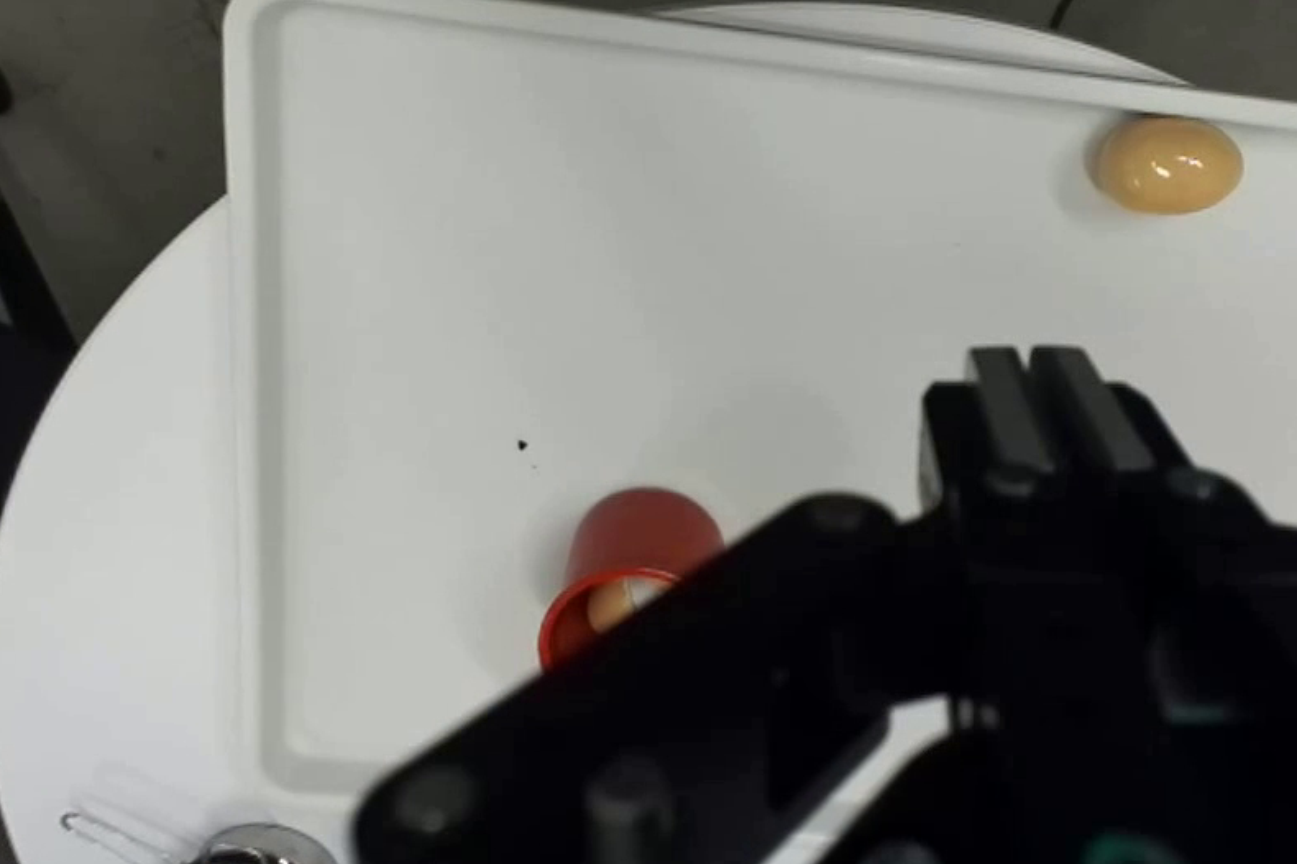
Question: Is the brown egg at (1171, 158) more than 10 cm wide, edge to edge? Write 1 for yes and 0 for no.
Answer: 0

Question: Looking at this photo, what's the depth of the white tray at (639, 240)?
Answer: 59.5 cm

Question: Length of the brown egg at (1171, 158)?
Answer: 6.4 cm

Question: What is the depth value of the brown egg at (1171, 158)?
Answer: 54.5 cm

